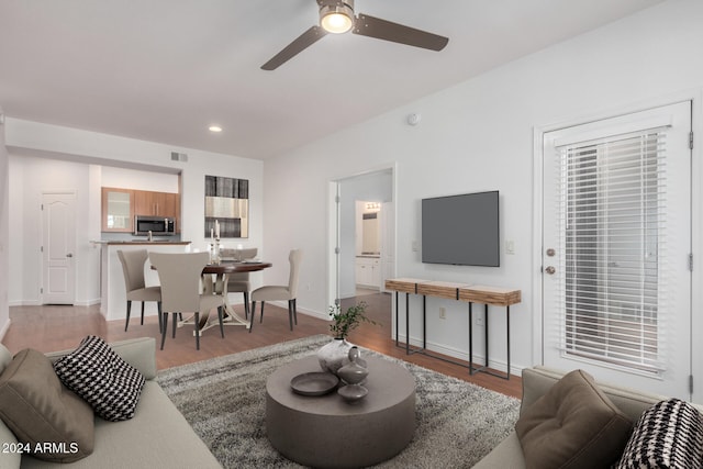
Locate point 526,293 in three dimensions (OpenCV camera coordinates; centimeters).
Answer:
(153, 52, 322)

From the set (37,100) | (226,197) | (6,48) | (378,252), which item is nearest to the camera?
(6,48)

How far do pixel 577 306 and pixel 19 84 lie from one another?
219 inches

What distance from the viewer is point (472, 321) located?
11.9ft

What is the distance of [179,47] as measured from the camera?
9.90ft

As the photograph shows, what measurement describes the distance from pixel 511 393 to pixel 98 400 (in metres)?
2.71

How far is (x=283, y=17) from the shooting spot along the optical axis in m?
2.61

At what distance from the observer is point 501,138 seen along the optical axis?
11.2 feet

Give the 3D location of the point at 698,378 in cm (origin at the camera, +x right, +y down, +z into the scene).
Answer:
(224, 93, 238)

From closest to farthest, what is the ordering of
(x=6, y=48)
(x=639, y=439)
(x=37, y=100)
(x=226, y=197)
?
1. (x=639, y=439)
2. (x=6, y=48)
3. (x=37, y=100)
4. (x=226, y=197)

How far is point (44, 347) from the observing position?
4.02m

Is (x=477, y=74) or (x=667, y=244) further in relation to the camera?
(x=477, y=74)

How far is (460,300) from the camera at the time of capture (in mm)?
3404

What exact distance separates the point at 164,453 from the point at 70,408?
0.39 metres

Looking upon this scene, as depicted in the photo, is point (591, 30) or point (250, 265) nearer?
point (591, 30)

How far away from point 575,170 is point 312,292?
4.04 metres

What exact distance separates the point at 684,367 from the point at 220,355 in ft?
12.4

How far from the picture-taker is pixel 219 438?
2.14m

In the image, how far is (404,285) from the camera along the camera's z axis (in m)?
3.78

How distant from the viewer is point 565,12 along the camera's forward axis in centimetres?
258

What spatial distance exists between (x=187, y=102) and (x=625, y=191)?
433 cm

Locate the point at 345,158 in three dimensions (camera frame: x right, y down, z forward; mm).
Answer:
(-86, -1075, 5219)

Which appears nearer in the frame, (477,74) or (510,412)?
(510,412)
